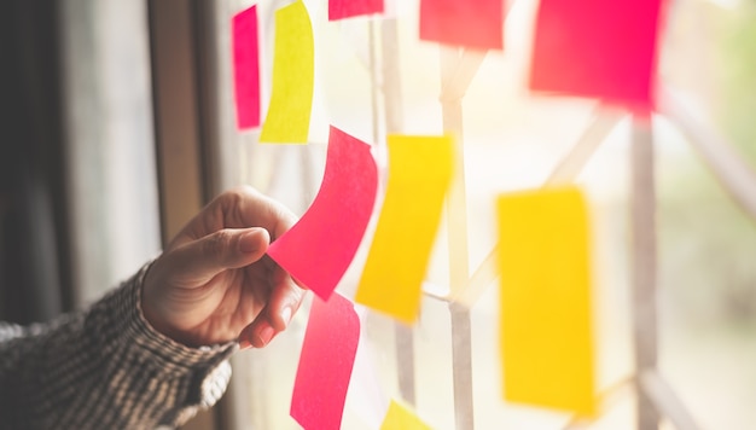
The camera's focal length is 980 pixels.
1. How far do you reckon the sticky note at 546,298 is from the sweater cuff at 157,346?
11.7 in
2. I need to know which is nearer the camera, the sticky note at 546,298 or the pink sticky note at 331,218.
the sticky note
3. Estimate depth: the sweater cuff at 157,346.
22.5 in
